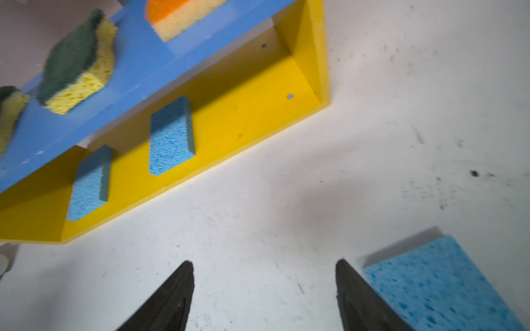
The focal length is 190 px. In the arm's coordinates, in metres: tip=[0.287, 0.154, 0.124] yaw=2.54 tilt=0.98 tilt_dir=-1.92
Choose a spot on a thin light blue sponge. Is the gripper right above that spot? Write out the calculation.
Thin light blue sponge: at (439, 283)
Where the gripper would land: (303, 266)
Error right in the picture ≈ 0.106 m
Error up in the picture ≈ -0.012 m
Picture right, in the arm's axes = (cos(yaw), sin(yaw)) = (cos(2.54), sin(2.54)) = (-0.824, 0.566)
Picture up, in the arm's axes = (-sin(yaw), cos(yaw)) = (-0.566, -0.824)
Move = error right × picture right + error up × picture up = 0.106 × (-0.824, 0.566) + (-0.012) × (-0.566, -0.824) = (-0.081, 0.070) m
Target = tip + move = (0.287, 0.154) + (-0.081, 0.070) = (0.206, 0.224) m
Distance to move = √((-0.081)² + 0.070²) = 0.107 m
Lined up (within 0.02 m)? 0.107 ≥ 0.02, so no
